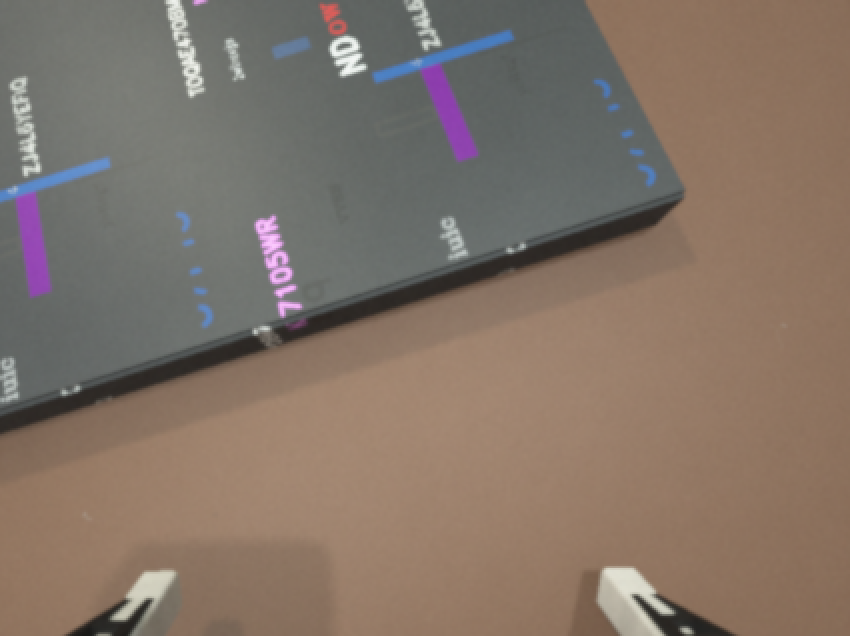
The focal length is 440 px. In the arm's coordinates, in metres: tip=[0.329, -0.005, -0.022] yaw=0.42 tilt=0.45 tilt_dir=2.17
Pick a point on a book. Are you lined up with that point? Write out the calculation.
Book: pixel (207, 185)
Going straight down, the gripper lands at: (393, 578)
Gap right in the image ≈ -0.042 m
Gap up in the image ≈ 0.088 m
Image right, in the arm's axes = (cos(yaw), sin(yaw)) = (cos(0.42), sin(0.42)) = (0.913, 0.408)
Image up, in the arm's axes = (-sin(yaw), cos(yaw)) = (-0.408, 0.913)
Move = gap right × image right + gap up × image up = -0.042 × (0.913, 0.408) + 0.088 × (-0.408, 0.913) = (-0.074, 0.063) m
New position = tip + move = (0.329, -0.005) + (-0.074, 0.063) = (0.255, 0.058) m
Distance to move = √((-0.074)² + 0.063²) = 0.097 m
Lined up (within 0.02 m)? 0.097 ≥ 0.02, so no
